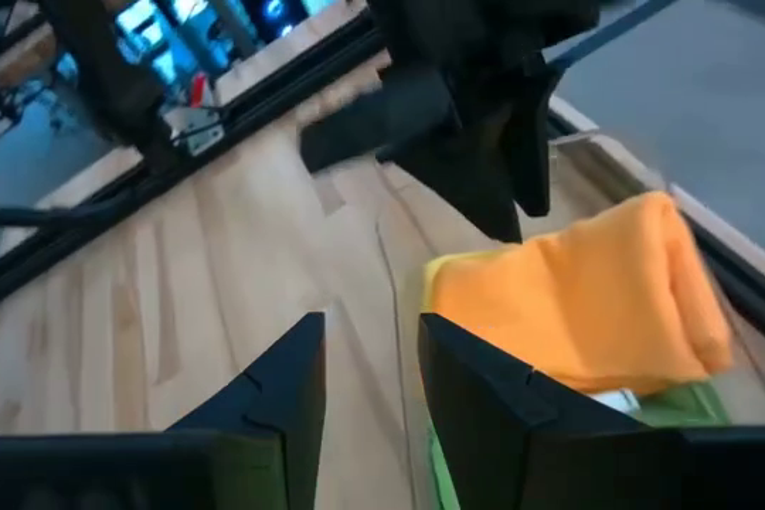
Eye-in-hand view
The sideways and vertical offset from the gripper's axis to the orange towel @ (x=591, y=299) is 13.6 centimeters to the right and 6.3 centimeters down.
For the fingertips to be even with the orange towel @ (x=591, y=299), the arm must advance 14.6 centimeters.
